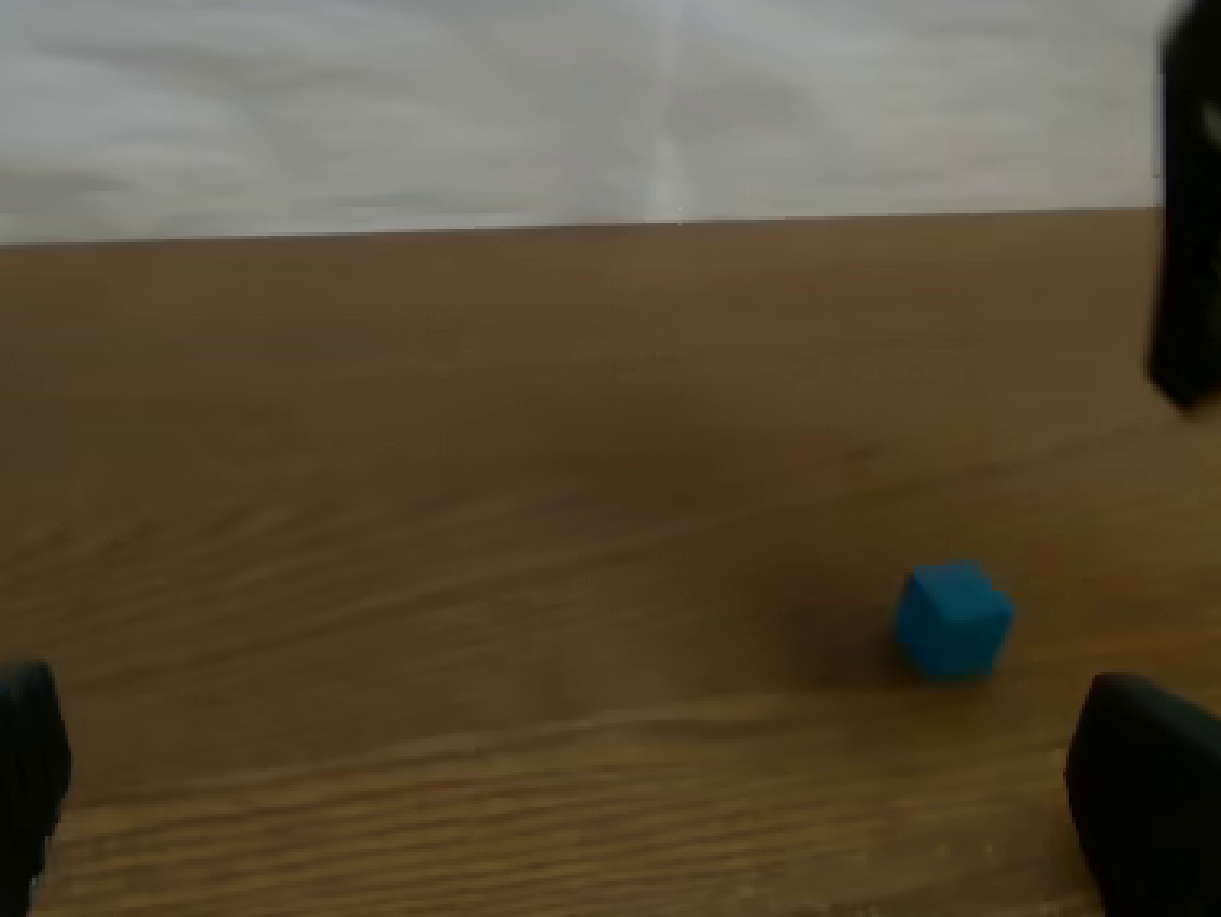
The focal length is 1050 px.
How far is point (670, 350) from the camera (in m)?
0.533
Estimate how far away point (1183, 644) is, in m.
0.370
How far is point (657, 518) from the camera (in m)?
0.412
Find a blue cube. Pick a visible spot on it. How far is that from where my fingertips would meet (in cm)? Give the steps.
Where the fingertips would meet: at (558, 735), depth ≈ 9.6 cm
Blue cube: at (954, 615), depth ≈ 33.9 cm
Forward = object depth − fingertip depth = 33.9 − 9.6 = 24.3 cm
Right of the fingertips ≈ 12.9 cm
Down from the fingertips ≈ 5.1 cm
Total distance = √(forward² + right² + down²) = √(24.3² + 12.9² + 5.1²) = 28.0 cm
